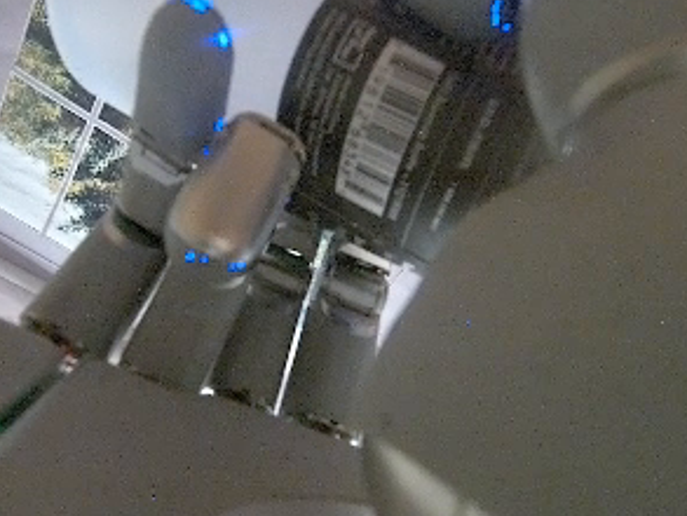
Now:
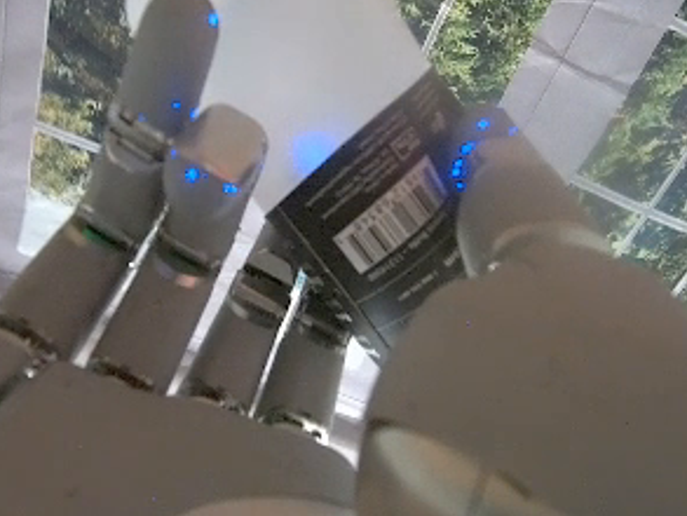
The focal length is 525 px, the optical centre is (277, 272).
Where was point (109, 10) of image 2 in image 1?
out of view
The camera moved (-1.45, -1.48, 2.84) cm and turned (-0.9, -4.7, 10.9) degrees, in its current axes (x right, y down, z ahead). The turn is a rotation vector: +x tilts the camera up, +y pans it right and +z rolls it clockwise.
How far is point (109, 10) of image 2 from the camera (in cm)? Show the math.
Match in image 1: out of view, so can't triangulate
Depth by eye ≈ 63.1 cm
